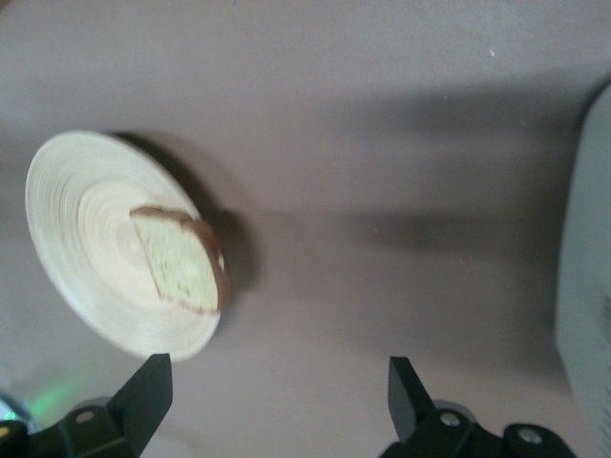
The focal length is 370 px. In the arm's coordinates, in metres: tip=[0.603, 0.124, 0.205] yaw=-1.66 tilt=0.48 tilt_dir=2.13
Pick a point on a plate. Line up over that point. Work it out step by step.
Plate: at (81, 215)
Spot straight below the gripper: (379, 213)
Error right in the image ≈ -0.383 m
Error up in the image ≈ -0.044 m
Image right, in the arm's axes = (cos(yaw), sin(yaw)) = (cos(-1.66), sin(-1.66)) = (-0.089, -0.996)
Image up, in the arm's axes = (-sin(yaw), cos(yaw)) = (0.996, -0.089)
Move = error right × image right + error up × image up = -0.383 × (-0.089, -0.996) + (-0.044) × (0.996, -0.089) = (-0.010, 0.385) m
Target = tip + move = (0.603, 0.124) + (-0.010, 0.385) = (0.593, 0.509) m
Distance to move = √((-0.010)² + 0.385²) = 0.385 m
Already lined up (within 0.02 m)? 0.385 ≥ 0.02, so no
